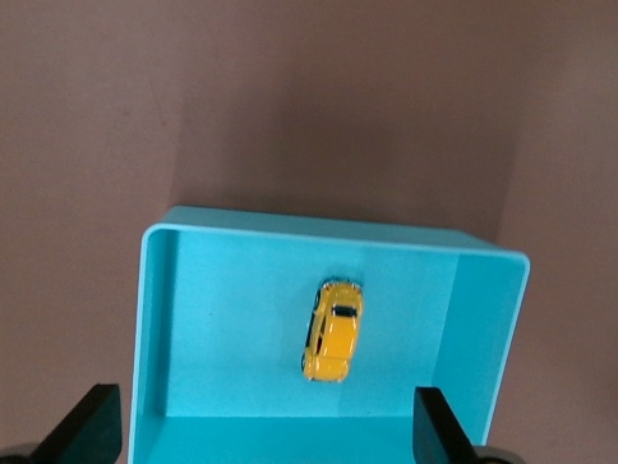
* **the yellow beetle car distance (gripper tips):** 12.3 inches
